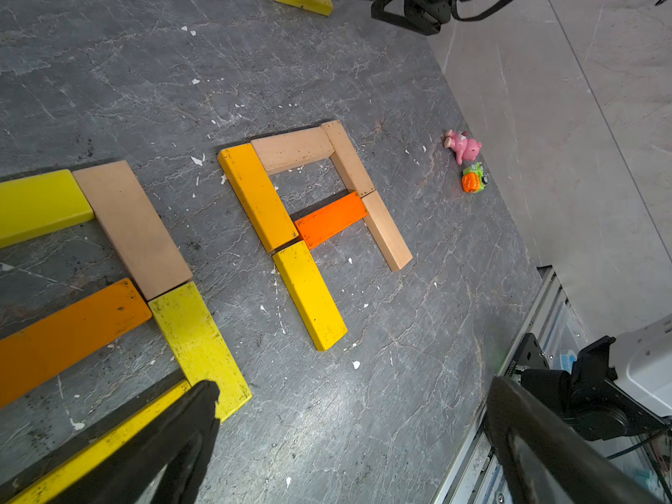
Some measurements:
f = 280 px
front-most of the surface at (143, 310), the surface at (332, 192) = surface at (143, 310)
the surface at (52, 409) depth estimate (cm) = 17
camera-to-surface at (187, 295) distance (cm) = 20
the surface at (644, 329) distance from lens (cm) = 27
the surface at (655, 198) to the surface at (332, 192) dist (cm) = 55
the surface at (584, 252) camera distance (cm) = 53
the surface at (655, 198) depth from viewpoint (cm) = 43
